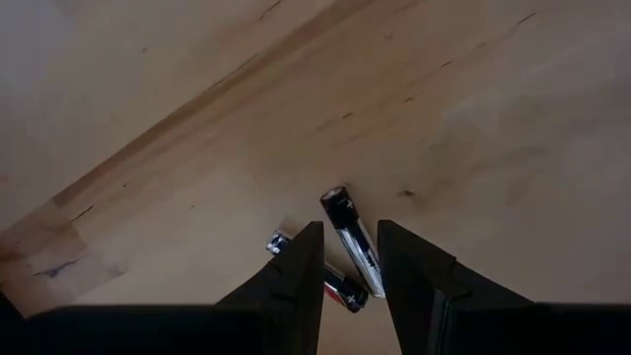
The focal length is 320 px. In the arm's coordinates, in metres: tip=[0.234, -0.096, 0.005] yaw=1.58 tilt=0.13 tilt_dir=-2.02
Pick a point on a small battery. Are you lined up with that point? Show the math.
Small battery: at (336, 201)
Spot straight below the gripper: (347, 227)
Gap right in the image ≈ -0.004 m
Gap up in the image ≈ 0.009 m
Image right, in the arm's axes = (cos(yaw), sin(yaw)) = (cos(1.58), sin(1.58)) = (-0.009, 1.000)
Image up, in the arm's axes = (-sin(yaw), cos(yaw)) = (-1.000, -0.009)
Move = gap right × image right + gap up × image up = -0.004 × (-0.009, 1.000) + 0.009 × (-1.000, -0.009) = (-0.009, -0.004) m
Goal = tip + move = (0.234, -0.096) + (-0.009, -0.004) = (0.225, -0.100) m
Distance to move = √((-0.009)² + (-0.004)²) = 0.010 m
Lined up (within 0.02 m)? 0.010 < 0.02, so yes
